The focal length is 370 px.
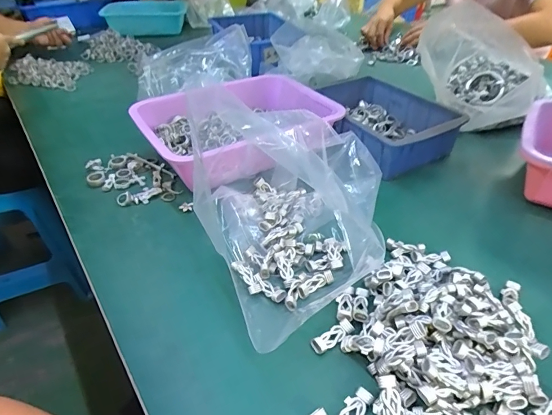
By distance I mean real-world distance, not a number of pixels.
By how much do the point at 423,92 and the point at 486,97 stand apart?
0.259 meters

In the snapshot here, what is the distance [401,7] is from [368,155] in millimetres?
1043

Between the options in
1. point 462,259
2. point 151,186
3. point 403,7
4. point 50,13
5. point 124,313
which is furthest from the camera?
point 403,7

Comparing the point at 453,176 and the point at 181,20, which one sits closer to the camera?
the point at 453,176

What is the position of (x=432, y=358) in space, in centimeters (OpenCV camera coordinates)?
(13.4, 12.9, 31.9)

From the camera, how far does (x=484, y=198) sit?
1.802 feet

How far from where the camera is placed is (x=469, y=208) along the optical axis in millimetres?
534

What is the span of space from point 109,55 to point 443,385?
3.540ft

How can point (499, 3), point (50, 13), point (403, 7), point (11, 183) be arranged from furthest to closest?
point (403, 7), point (50, 13), point (499, 3), point (11, 183)

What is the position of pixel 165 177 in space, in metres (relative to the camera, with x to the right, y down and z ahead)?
(-0.171, -0.046, 0.576)

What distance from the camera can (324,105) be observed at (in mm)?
624

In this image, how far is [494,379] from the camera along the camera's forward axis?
12.14 inches

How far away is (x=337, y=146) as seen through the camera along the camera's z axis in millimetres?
442

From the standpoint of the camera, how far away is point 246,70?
0.804m

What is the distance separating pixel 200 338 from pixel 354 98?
0.583m

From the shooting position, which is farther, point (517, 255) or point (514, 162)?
point (514, 162)

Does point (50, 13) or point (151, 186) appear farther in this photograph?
point (50, 13)

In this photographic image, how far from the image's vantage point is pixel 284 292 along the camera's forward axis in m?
0.400

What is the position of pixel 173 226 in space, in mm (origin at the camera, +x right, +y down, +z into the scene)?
(-136, 25, 498)

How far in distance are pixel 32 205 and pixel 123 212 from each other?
631mm

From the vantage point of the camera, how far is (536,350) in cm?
31.8

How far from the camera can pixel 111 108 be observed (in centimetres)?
77.1

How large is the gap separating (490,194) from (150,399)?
20.53 inches
